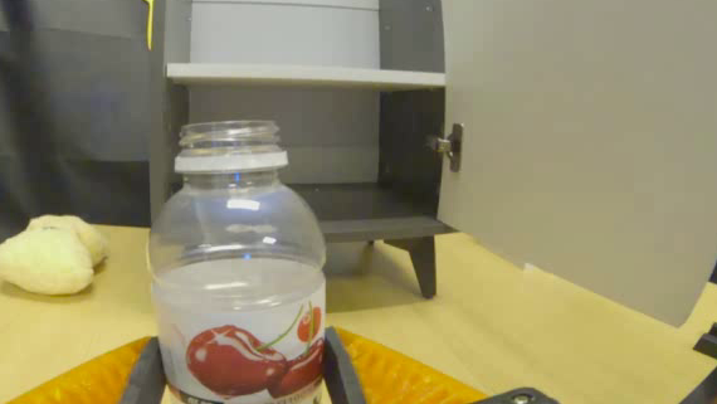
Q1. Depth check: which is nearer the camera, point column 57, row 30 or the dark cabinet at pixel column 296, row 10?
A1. dark cabinet at pixel column 296, row 10

